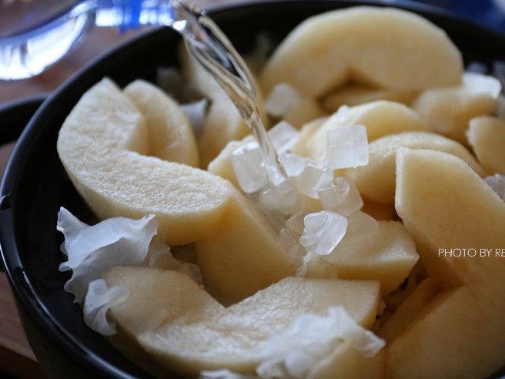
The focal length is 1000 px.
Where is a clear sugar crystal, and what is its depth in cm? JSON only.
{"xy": [249, 168], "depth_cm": 30.9}
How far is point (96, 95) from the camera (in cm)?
32.7
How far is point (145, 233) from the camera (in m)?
0.282
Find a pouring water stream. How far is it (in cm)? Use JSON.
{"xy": [225, 75], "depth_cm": 33.0}
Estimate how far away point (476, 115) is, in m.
0.341
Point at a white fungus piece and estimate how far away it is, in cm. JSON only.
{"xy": [112, 249], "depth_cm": 28.3}
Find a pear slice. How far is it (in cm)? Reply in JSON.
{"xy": [228, 329], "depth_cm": 27.0}
